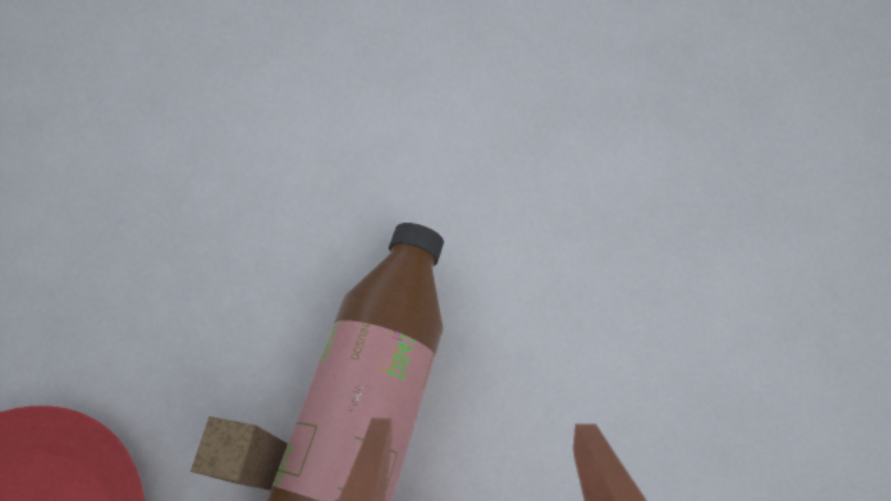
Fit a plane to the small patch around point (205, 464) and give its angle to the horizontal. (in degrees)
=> 1
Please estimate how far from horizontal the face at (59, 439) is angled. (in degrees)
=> 31
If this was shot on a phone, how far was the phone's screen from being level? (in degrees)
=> 25
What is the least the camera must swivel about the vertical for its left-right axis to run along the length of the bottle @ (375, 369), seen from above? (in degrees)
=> 74
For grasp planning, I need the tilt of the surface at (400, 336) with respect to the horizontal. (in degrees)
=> 25
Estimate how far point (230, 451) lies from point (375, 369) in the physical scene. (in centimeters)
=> 7.5
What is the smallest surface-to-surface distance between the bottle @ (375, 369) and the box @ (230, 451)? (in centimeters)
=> 0.7
